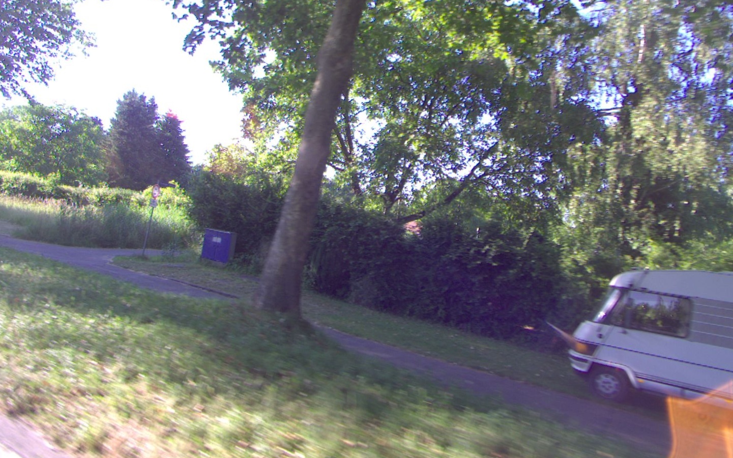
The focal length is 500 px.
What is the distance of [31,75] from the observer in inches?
897

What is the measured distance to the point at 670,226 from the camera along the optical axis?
13.4 m

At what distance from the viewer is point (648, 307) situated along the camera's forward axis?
907 cm

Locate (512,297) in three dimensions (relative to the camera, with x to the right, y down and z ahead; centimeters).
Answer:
(438, 199, 1501)

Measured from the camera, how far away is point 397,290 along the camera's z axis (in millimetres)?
16890

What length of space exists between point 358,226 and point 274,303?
1047 centimetres

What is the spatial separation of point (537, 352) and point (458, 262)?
3501 millimetres

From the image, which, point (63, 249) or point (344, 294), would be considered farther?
point (63, 249)

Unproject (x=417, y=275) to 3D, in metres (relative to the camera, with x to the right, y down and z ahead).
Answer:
(1.66, 1.44, 16.18)

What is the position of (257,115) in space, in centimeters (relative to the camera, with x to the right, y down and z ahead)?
(-444, -443, 2042)

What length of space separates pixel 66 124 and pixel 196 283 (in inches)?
1646

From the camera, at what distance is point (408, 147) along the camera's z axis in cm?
1799

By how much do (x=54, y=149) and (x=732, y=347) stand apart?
188 feet

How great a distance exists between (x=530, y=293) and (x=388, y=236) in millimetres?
4621

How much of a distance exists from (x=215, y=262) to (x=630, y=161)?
14.5 metres

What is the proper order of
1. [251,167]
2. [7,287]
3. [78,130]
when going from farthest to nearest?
1. [78,130]
2. [251,167]
3. [7,287]

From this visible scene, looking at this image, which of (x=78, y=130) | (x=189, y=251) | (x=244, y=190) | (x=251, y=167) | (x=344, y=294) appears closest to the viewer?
(x=344, y=294)

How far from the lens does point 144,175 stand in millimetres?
66178

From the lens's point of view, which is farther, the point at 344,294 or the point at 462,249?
the point at 344,294

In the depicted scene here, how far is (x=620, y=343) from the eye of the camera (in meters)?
9.29

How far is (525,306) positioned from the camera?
46.9 feet

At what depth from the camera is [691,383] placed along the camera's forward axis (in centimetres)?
865

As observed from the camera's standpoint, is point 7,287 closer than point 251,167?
Yes
